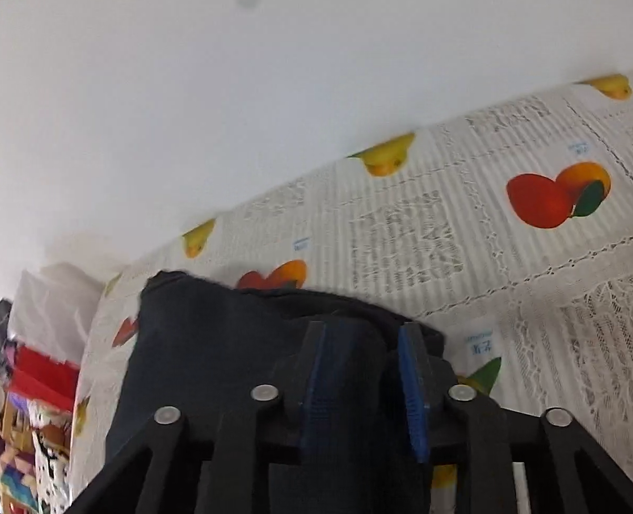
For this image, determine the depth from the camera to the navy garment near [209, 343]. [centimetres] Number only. 21.8
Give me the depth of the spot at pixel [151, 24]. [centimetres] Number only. 21.3
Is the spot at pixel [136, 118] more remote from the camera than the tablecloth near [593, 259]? yes
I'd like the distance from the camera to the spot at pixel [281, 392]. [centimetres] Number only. 8.3
